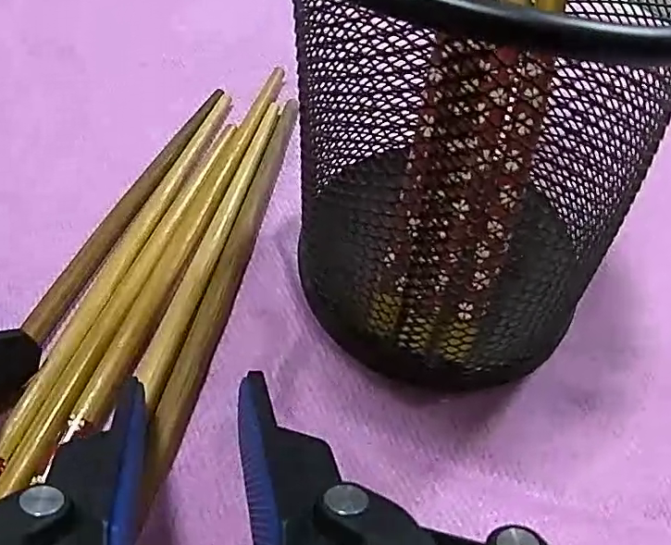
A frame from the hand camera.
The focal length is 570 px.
Okay, pixel (86,138) versus pixel (428,299): which one's closer to the camera?
pixel (428,299)
Okay, pixel (23,366) versus pixel (212,130): which one's closer to the camera?
pixel (23,366)
Okay, pixel (100,144) versus pixel (175,59): which one's closer to the camera?
pixel (100,144)
What is the depth value of pixel (118,369)? Measure in centimeters.
12.2
Based on this photo, what's the distance between pixel (100,144) and pixel (86,138)? Measure in centimeters.
0.7
What's the length of the vector from pixel (118,369) to pixel (23,366)? Measure in centimeters.
2.3
